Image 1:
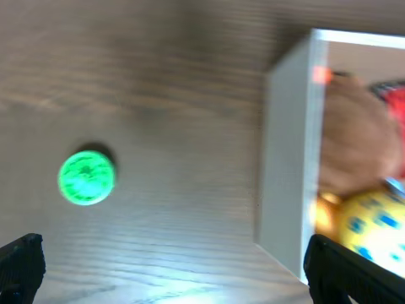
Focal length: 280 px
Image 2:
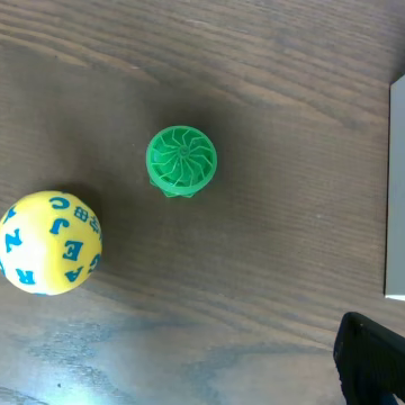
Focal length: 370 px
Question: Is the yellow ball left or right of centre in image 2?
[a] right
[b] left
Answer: [b] left

